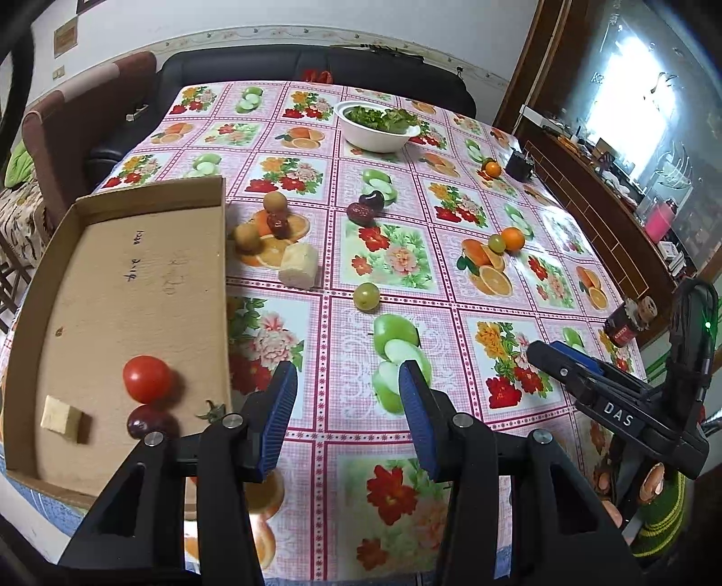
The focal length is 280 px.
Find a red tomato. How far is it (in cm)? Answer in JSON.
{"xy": [147, 379], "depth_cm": 13.4}
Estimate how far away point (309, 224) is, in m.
0.291
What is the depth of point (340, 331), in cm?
22.3
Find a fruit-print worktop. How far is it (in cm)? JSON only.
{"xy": [451, 289], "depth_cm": 27.3}
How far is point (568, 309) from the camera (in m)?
0.298
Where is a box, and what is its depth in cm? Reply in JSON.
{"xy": [136, 280], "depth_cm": 20.0}
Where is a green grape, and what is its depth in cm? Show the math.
Pixel: (366, 296)
Edge pixels: (366, 283), (366, 313)
Size in the image = 313 - 283 = 30 px
True size ≈ 2.5 cm
Depth = focal length * true size / size in the image = 280 * 2.5 / 30 = 23.3 cm
